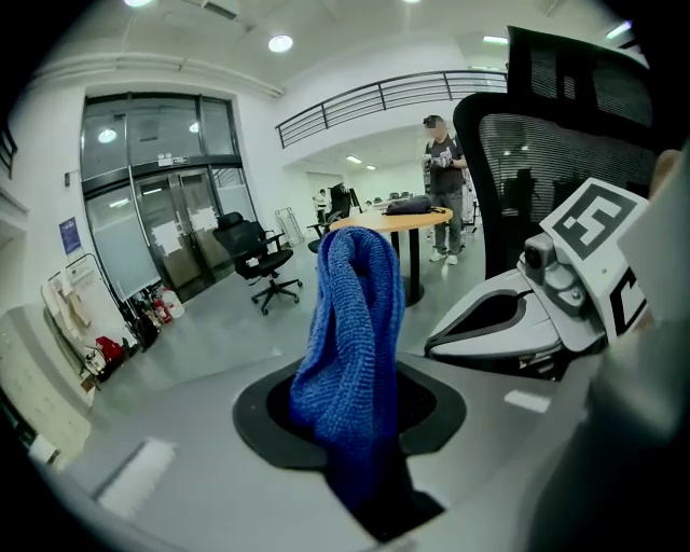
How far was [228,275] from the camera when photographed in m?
3.058

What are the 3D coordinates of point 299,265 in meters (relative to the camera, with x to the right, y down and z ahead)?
(-0.811, -0.090, 2.676)

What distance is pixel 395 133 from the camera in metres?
2.913

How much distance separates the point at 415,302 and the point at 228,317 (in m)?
2.031

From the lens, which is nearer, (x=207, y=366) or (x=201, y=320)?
(x=207, y=366)

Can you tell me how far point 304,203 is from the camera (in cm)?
481.1

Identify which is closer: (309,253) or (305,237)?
(309,253)

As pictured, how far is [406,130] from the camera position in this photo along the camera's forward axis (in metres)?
2.809

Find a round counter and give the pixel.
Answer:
[405,219]

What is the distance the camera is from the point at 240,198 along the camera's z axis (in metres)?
3.283

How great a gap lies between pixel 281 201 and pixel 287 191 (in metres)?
0.393

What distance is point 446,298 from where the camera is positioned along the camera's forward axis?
1.279 m

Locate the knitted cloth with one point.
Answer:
(350, 346)

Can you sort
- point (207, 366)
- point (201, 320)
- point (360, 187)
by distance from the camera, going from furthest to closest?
point (360, 187)
point (201, 320)
point (207, 366)

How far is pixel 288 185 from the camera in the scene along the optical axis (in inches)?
164.37

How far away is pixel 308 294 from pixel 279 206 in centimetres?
326.1

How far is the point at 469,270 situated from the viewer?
5.144 ft

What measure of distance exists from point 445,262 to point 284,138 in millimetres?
4999

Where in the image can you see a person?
(444,178)

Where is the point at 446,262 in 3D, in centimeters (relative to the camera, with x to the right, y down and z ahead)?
(123.4, -10.6, 183.6)
